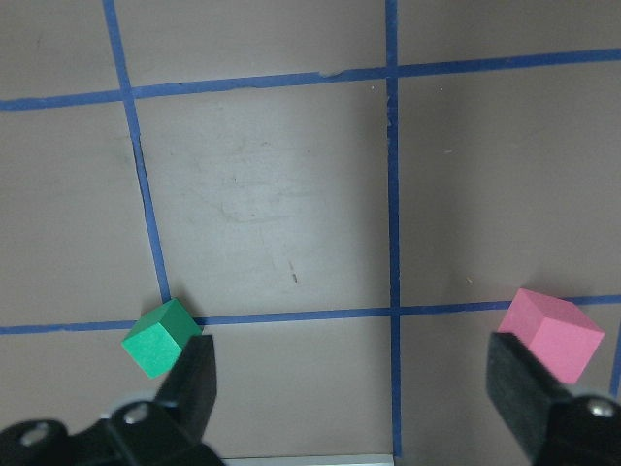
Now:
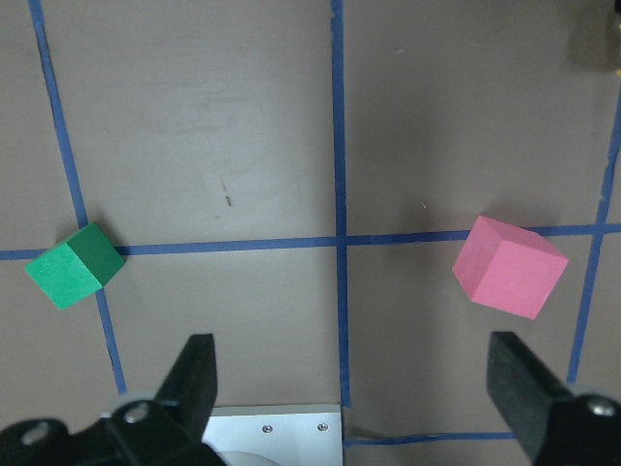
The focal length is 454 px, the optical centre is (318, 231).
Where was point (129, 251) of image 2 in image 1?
[206, 322]
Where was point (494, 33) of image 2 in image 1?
[531, 135]
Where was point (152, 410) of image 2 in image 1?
on the gripper
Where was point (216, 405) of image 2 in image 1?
[278, 455]
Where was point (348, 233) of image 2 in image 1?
[402, 304]
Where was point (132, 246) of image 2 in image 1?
[209, 317]
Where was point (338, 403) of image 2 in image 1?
[390, 453]
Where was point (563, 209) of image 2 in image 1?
[596, 281]
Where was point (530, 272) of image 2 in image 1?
[570, 345]
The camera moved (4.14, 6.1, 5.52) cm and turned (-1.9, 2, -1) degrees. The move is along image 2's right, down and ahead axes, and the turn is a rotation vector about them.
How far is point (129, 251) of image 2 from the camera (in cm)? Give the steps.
Same point in image 1: (206, 322)
Lens distortion: small
Without the rotation = (206, 322) rotated by (1.9, -2, 1) degrees = (188, 305)
Parallax in x = 188 - 129 = 59 px
Pixels from centre = 188 - 318 = -130 px
Depth = (focal length × move right - pixels from centre × move ahead) / parallax = (454 × 4.14 - (-130) × 5.52) / 59 = (1879.56 - (-717.6)) / 59 = 2597.16 / 59 = 44.0 cm
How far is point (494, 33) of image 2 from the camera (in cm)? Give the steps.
Same point in image 1: (531, 135)
Lens distortion: small
Without the rotation = (531, 135) rotated by (1.9, -2, 1) degrees = (515, 124)
Parallax in y = 124 - 33 = 91 px
Pixels from centre = 124 - 231 = -107 px
Depth = (focal length × move down - pixels from centre × move ahead) / parallax = (454 × 6.1 - (-107) × 5.52) / 91 = (2769.4 - (-590.64)) / 91 = 3360.04 / 91 = 36.9 cm
